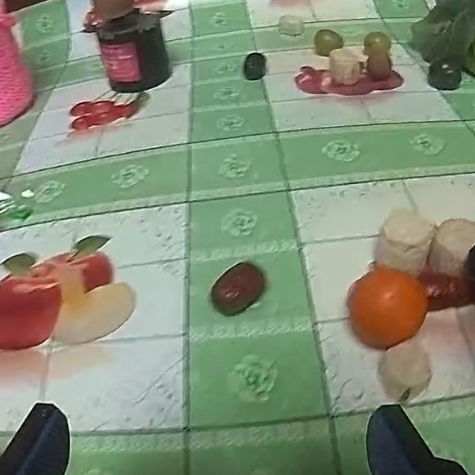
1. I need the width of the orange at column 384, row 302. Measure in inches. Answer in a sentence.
A grasp on the orange at column 384, row 302 requires a jaw opening of about 1.3 in.
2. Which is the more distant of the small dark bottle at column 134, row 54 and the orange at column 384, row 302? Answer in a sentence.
As for the small dark bottle at column 134, row 54 and the orange at column 384, row 302, the farther away is the small dark bottle.
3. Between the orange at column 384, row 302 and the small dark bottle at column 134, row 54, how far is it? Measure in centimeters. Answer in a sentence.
The orange at column 384, row 302 lies at a distance from the small dark bottle at column 134, row 54 of about 29.4 cm.
